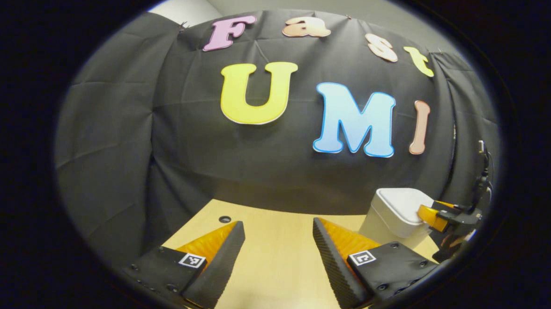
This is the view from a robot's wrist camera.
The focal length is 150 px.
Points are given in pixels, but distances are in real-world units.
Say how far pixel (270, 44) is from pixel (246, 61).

16.5 cm

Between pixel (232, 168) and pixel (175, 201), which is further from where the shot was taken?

Pixel (175, 201)

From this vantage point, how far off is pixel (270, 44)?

55.9 cm

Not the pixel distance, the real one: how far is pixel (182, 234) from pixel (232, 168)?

43.8 cm

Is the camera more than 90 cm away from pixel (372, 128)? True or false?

False

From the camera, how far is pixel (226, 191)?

74.0 cm

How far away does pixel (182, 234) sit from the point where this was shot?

46.4 cm

